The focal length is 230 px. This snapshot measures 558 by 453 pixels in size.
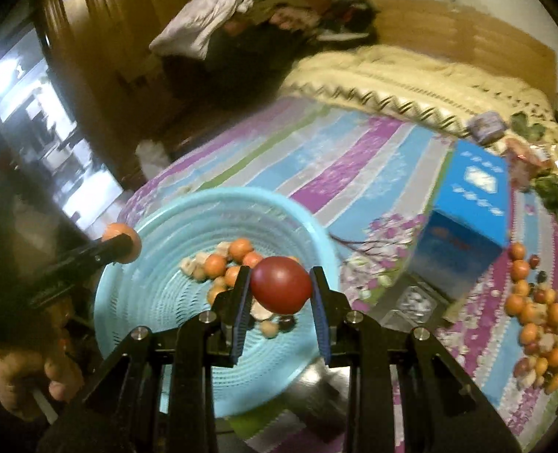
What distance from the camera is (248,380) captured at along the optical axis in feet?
0.796

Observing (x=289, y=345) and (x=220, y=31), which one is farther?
(x=220, y=31)

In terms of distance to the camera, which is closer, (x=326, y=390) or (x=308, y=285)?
(x=308, y=285)

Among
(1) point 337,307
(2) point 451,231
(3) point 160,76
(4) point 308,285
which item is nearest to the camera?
(1) point 337,307

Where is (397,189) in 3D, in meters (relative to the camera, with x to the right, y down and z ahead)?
(0.247, -0.076, 0.423)

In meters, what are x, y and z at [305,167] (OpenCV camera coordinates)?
(0.062, -0.139, 0.524)

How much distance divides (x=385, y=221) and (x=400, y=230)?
0.110 ft

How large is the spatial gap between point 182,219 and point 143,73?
49.50 inches

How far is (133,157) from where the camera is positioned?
1209 millimetres

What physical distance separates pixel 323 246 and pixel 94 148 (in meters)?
1.697

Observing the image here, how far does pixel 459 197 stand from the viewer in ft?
0.506

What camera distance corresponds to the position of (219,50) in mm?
868

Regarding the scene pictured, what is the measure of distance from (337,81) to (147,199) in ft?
2.597

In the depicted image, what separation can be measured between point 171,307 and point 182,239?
0.128 m

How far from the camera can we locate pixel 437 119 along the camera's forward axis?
1.664 feet

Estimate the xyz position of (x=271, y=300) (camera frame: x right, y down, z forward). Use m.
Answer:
(-0.004, 0.036, 0.106)

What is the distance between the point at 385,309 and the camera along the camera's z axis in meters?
0.197

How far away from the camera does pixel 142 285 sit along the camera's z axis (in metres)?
0.336

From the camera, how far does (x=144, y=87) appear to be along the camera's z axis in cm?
100.7

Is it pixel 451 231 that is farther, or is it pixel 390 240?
pixel 390 240

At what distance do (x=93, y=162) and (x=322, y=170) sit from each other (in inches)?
147.87

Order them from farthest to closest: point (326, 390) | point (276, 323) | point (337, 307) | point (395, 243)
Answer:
point (395, 243)
point (276, 323)
point (326, 390)
point (337, 307)

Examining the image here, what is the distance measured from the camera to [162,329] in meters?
0.316
